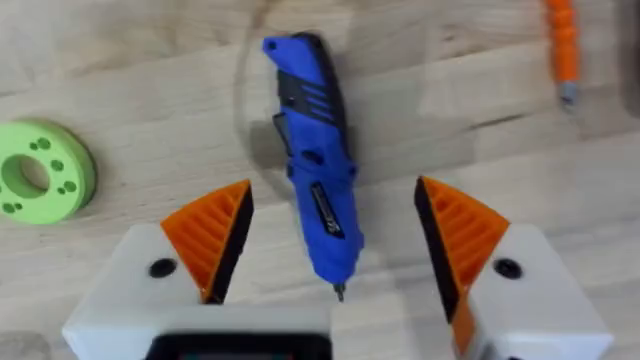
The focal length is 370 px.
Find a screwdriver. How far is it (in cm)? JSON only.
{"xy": [319, 180], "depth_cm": 27.7}
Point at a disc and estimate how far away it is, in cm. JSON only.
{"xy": [42, 171], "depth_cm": 31.1}
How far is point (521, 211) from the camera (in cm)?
33.4
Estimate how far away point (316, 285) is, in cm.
35.2
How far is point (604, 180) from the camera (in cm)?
32.8
